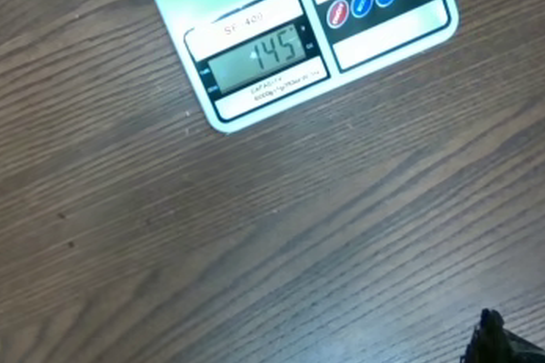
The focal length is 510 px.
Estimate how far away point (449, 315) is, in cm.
32.1
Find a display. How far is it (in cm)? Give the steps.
Pixel: (272, 51)
Endpoints: (215, 76), (299, 40)
Apparent span = √((299 - 215)² + (76 - 40)²) = 91 px
Physical span ≈ 5.1 cm
Depth = focal length · physical span / apparent span = 510 · 5.1 / 91 = 28.6 cm
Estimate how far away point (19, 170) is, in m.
0.32
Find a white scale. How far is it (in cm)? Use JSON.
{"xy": [300, 8], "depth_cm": 28.2}
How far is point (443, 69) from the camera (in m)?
0.30
